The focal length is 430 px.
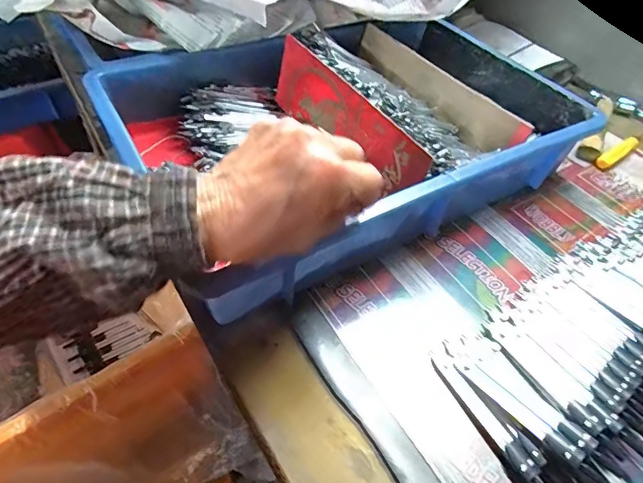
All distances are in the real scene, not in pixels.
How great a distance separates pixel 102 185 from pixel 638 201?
51.5 centimetres

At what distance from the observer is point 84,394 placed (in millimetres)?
406

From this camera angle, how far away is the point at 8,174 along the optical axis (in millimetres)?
212

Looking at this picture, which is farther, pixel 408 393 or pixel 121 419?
pixel 121 419

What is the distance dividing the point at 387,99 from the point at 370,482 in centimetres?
31.8

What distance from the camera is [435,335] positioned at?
335mm

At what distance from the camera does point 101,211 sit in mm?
205

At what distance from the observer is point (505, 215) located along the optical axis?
0.431 m

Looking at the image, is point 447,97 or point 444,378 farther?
point 447,97

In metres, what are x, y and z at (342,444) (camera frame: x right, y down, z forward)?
(0.014, 0.130, 0.275)

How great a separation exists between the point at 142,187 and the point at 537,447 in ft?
0.938

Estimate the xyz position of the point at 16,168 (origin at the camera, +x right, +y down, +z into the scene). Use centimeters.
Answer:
(-14.9, -3.5, 21.1)

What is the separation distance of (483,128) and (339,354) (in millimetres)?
268

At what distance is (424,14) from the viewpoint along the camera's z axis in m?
0.488

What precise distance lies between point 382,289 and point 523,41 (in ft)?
1.620

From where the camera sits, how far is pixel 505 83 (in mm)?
497

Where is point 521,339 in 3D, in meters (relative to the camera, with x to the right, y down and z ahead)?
(0.153, 0.075, 0.326)

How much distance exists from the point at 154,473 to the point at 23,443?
21.8 cm

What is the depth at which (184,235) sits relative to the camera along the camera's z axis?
215 millimetres

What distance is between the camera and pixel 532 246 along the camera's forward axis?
16.07 inches

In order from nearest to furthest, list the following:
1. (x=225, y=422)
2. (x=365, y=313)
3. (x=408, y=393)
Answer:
1. (x=408, y=393)
2. (x=365, y=313)
3. (x=225, y=422)

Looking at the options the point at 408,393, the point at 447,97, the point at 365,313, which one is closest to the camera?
the point at 408,393

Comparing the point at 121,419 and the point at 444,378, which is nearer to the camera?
the point at 444,378
